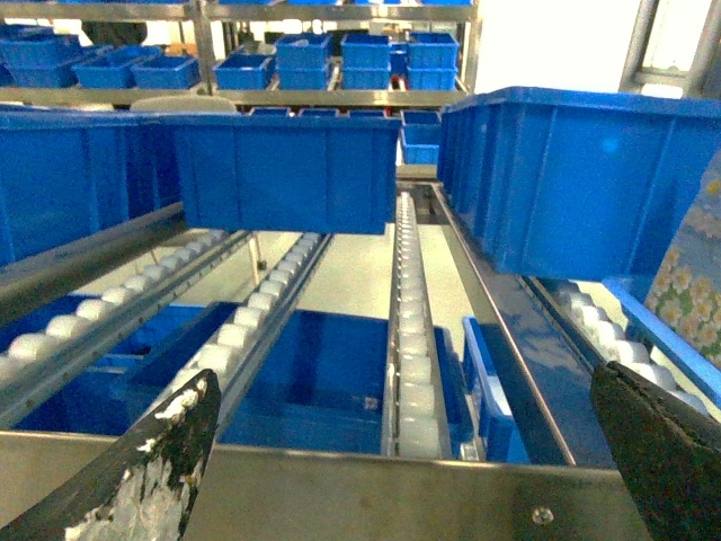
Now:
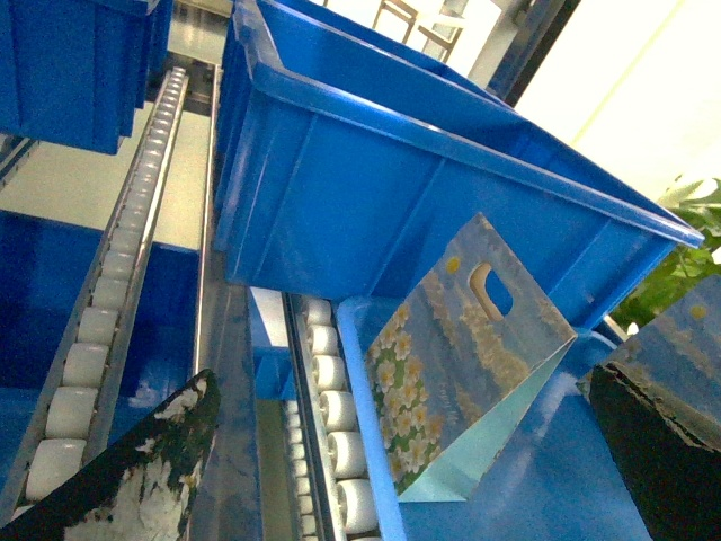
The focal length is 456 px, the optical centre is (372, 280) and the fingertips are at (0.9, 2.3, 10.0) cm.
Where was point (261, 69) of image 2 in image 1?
[511, 88]
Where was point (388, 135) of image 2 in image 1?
[619, 109]
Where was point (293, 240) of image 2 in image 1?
[551, 221]
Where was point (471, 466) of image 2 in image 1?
out of view
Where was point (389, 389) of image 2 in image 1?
[679, 320]
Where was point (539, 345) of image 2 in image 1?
out of view
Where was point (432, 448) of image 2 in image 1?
out of view
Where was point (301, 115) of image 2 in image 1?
[543, 114]
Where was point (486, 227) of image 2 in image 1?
out of view
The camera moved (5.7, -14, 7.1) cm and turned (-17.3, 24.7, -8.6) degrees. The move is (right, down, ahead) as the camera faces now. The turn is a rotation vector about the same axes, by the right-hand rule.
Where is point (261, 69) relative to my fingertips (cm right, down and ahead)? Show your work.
In image 1: (511, 88)
Lens distortion: small
Corrected for the turn = (511, 88) rotated by (17.3, -24.7, 8.6) degrees = (358, -75)
Parallax in y = -75 - 69 = -144 px
Pixels from centre = -75 - 280 = -355 px
Depth = (focal length * move down - pixels from centre * move ahead) / parallax = (456 * (-14) - (-355) * 7.1) / (-144) = (-6384 - (-2520.5)) / (-144) = -3863.5 / (-144) = 26.8 cm
Right of the camera ~ -6.6 cm
Down from the camera ~ -12.6 cm
Offset = (right, down, depth) - fingertips = (-6.6, -12.6, 26.8) - (0.9, 2.3, 10.0) = (-7.5, -14.9, 16.8) cm
Between the fingers? no
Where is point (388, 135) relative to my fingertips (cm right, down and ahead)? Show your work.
In image 1: (619, 109)
Lens distortion: small
Corrected for the turn = (619, 109) rotated by (17.3, -24.7, 8.6) degrees = (452, -6)
Parallax in y = -6 - 135 = -141 px
Pixels from centre = -6 - 280 = -286 px
Depth = (focal length * move down - pixels from centre * move ahead) / parallax = (456 * (-14) - (-286) * 7.1) / (-141) = (-6384 - (-2030.6)) / (-141) = -4353.4 / (-141) = 30.9 cm
Right of the camera = (x - centre x) * depth / focal length = (388 - 372) * 30.9 / 456 = 1.1 cm
Down from the camera = (y - centre y) * depth / focal length = (135 - 280) * 30.9 / 456 = -9.8 cm
Offset = (right, down, depth) - fingertips = (1.1, -9.8, 30.9) - (0.9, 2.3, 10.0) = (0.2, -12.1, 20.9) cm
Between the fingers? no
